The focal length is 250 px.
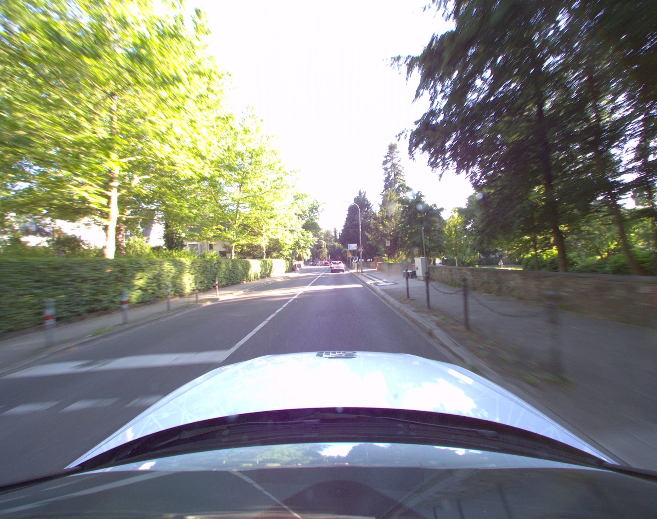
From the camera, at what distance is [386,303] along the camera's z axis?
29.7 ft

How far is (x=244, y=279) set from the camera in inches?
798

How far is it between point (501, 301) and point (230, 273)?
52.0 feet

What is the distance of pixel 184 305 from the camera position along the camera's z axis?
10259 millimetres

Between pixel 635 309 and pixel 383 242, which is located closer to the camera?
pixel 635 309

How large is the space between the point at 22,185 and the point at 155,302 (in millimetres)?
6740

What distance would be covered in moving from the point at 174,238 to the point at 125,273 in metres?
30.3

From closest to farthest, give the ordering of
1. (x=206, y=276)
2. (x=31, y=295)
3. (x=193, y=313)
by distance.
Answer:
(x=31, y=295) → (x=193, y=313) → (x=206, y=276)

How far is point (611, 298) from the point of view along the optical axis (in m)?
4.61

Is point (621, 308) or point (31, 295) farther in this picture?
point (31, 295)

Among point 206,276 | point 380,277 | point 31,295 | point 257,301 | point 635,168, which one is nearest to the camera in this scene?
point 635,168

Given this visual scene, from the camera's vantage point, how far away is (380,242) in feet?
96.5

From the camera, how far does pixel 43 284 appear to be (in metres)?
6.32

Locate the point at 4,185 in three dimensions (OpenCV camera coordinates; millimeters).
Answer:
(-10747, -2349, 8032)

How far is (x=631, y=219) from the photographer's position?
560 cm

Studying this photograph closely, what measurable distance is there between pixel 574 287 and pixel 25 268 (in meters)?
12.8

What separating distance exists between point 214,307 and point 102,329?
3.77m

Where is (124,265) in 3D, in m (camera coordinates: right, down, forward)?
(-7.69, 0.26, 9.04)

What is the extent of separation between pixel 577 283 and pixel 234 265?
17795 millimetres

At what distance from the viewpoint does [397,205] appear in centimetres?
2831

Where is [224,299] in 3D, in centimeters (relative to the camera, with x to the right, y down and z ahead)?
(-540, 206, 1228)

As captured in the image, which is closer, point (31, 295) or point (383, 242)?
point (31, 295)

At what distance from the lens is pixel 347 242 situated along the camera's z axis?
200ft
